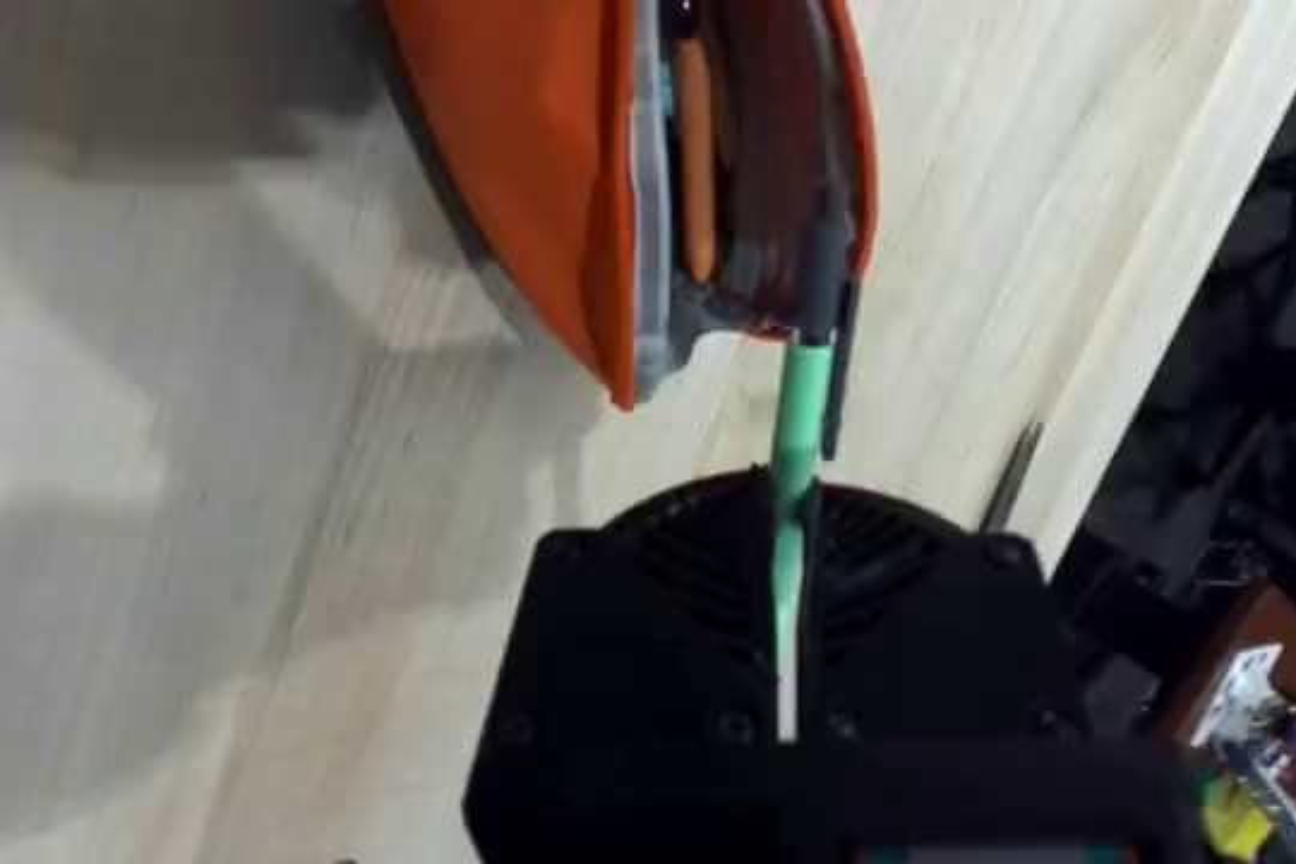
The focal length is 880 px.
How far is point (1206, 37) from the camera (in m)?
0.45
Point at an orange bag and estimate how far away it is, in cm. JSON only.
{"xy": [536, 94], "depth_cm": 20.2}
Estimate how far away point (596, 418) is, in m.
0.33
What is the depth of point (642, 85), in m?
0.20
